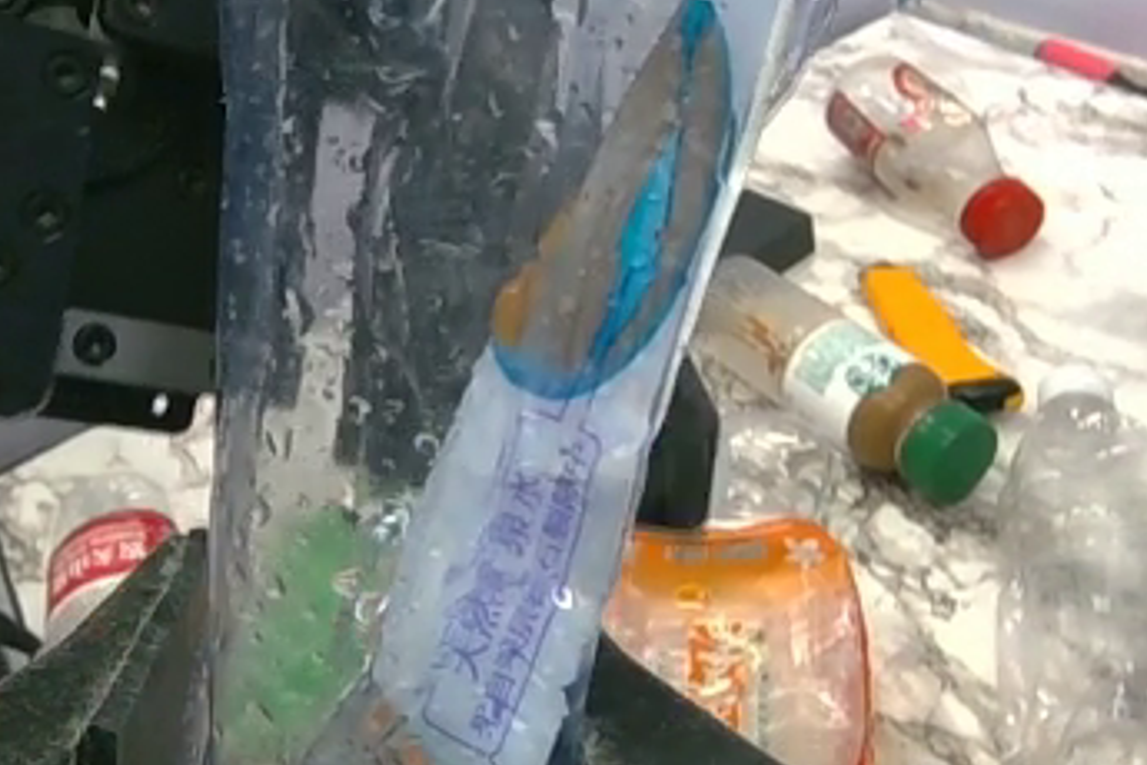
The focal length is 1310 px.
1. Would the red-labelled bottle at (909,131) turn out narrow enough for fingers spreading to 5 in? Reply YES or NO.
YES
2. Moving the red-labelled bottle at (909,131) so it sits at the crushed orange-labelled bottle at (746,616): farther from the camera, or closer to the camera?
closer
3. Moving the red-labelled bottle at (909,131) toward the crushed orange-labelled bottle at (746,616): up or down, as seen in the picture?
down
